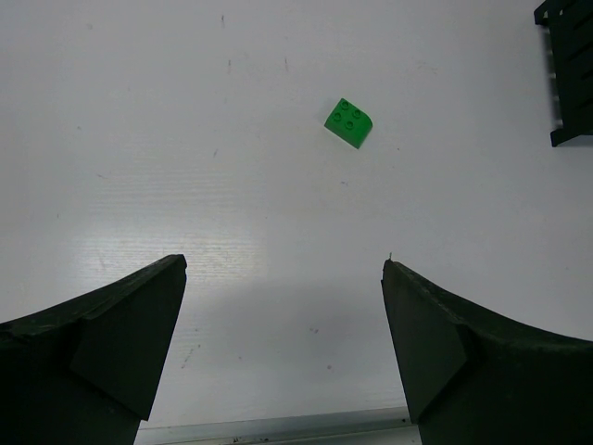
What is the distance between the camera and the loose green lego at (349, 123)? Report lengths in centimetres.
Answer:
about 39.2 centimetres
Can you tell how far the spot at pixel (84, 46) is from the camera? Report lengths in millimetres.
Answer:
about 384 millimetres
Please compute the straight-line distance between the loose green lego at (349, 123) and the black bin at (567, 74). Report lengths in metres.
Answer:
about 0.272 metres
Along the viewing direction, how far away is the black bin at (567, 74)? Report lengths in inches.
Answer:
about 16.7 inches
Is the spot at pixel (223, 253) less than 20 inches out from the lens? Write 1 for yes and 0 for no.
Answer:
1
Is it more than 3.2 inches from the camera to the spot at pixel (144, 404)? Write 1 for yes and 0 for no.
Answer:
1
